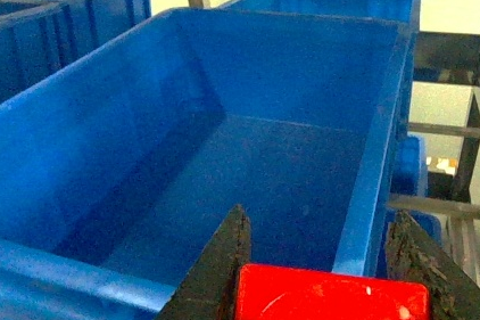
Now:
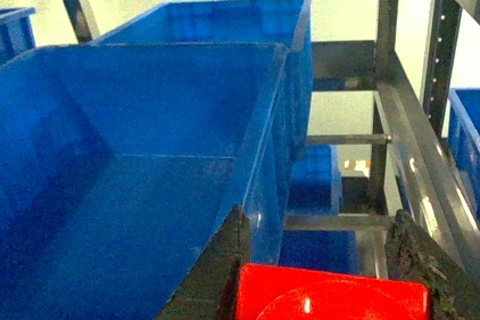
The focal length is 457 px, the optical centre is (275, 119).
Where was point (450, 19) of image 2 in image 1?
out of view
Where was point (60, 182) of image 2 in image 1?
[179, 133]
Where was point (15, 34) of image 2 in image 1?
[136, 0]
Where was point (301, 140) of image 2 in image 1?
[404, 123]
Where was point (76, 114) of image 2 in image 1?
[198, 73]
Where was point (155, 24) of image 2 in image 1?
[265, 0]
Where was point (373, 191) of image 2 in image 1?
[457, 190]
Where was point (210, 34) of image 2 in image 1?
[315, 15]
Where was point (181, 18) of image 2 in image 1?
out of view
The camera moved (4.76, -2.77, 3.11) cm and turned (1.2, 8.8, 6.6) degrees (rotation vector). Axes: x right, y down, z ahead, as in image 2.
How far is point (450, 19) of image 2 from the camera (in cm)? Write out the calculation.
Match in image 1: out of view, so can't triangulate
Depth by eye ≈ 87.3 cm
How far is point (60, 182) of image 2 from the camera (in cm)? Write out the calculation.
Match in image 1: (179, 133)
Lens distortion: small
With the camera's turn undone = (179, 133) rotated by (-1.2, -8.8, -6.6) degrees = (106, 159)
Disparity in x = 106 − 60 = 46 px
Pixels from centre = 106 − 275 = -169 px
Depth = (focal length × move right − pixels from centre × move ahead) ÷ disparity = (457 × 4.76 − (-169) × 3.11) ÷ 46 = (2175.32 − (-525.59)) ÷ 46 = 2700.91 ÷ 46 = 58.7 cm
